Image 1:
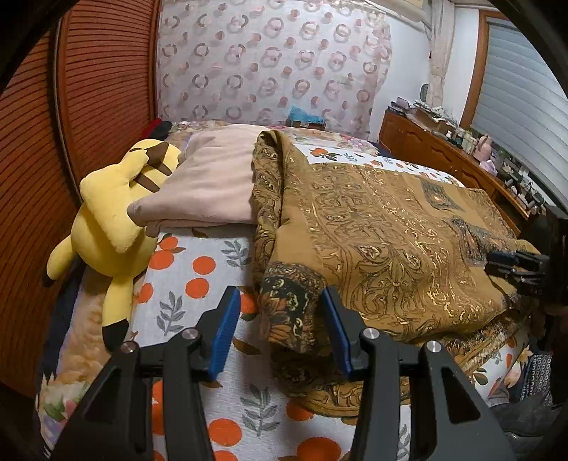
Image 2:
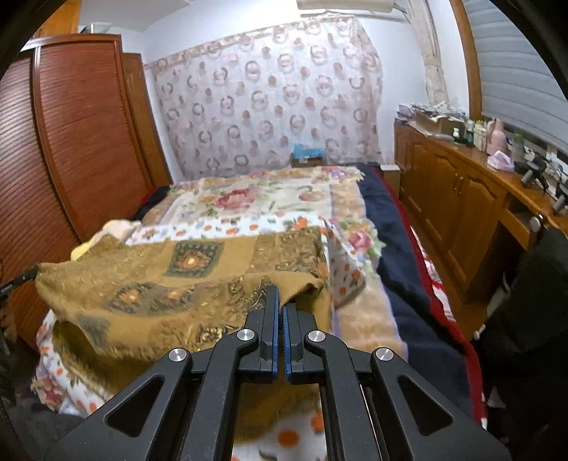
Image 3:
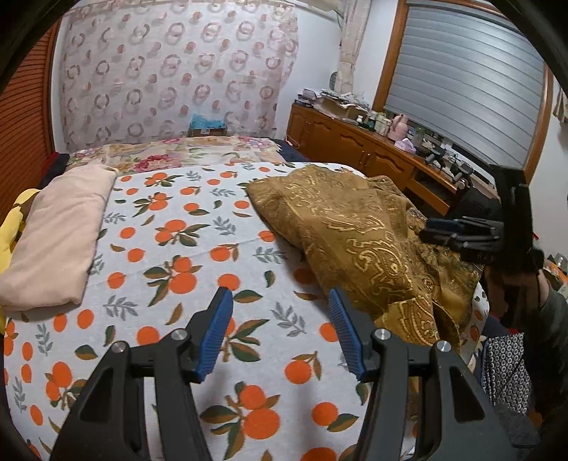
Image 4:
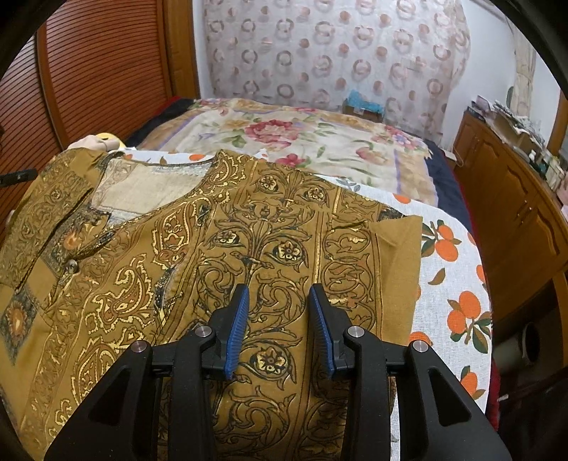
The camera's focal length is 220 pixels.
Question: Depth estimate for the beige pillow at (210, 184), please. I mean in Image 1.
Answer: ~219 millimetres.

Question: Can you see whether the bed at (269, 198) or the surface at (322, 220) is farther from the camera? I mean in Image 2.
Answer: The bed at (269, 198).

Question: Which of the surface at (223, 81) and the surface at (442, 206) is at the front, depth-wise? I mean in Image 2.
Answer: The surface at (442, 206).

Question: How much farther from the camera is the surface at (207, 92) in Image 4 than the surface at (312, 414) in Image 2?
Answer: 1657 millimetres.

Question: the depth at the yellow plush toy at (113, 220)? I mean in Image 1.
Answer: ~300 millimetres.

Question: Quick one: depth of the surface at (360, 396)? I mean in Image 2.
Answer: ~48 millimetres.

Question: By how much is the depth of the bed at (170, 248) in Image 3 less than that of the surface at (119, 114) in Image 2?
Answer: 765 millimetres.

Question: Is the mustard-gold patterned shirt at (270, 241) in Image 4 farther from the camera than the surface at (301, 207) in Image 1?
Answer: Nope.

